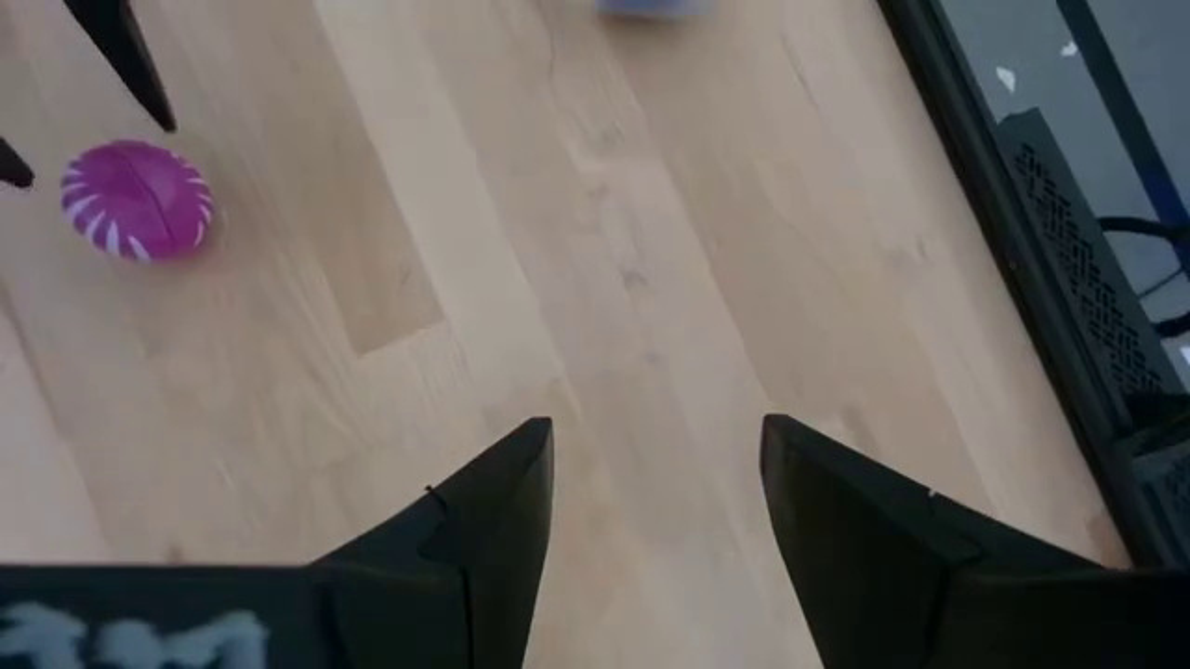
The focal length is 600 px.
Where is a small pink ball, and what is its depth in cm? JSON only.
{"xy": [138, 205], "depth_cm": 26.1}
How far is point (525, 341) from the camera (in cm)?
31.1
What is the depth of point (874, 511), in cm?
6.9
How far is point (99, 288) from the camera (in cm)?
29.2
